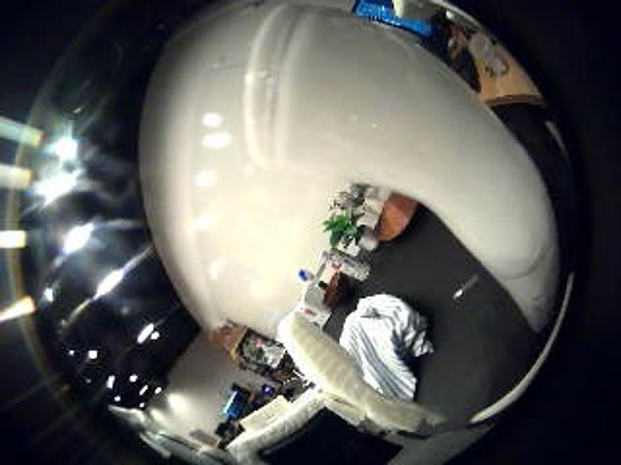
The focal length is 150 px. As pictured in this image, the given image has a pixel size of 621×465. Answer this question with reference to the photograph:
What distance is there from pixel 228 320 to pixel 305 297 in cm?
242.3

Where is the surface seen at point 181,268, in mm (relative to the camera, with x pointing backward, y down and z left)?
(-2141, 718, 2386)

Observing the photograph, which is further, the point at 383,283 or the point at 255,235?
the point at 255,235

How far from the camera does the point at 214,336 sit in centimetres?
181.5

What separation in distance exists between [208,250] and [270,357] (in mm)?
1305

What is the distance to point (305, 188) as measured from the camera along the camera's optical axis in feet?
2.637

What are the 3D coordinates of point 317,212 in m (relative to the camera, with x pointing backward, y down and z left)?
(-0.845, -0.104, -0.047)

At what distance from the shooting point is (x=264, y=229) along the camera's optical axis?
1.025 m

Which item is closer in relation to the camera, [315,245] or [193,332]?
[315,245]

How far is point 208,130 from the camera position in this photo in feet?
2.629

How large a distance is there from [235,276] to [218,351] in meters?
5.624

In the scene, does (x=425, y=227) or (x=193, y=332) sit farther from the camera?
(x=193, y=332)

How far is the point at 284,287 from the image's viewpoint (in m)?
1.245

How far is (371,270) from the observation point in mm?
540

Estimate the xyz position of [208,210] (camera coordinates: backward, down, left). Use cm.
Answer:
(-114.4, -17.7, 89.3)

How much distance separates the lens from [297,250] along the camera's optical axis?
101.3 centimetres

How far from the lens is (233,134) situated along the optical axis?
2.533ft

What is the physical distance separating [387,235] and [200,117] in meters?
1.436

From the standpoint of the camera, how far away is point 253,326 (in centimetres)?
193.9

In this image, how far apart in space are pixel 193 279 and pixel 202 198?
74.87 inches

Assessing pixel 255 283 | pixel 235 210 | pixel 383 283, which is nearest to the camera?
pixel 383 283

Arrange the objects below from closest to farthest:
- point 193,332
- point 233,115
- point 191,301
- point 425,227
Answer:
point 425,227, point 233,115, point 191,301, point 193,332

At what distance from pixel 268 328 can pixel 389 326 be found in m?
2.115
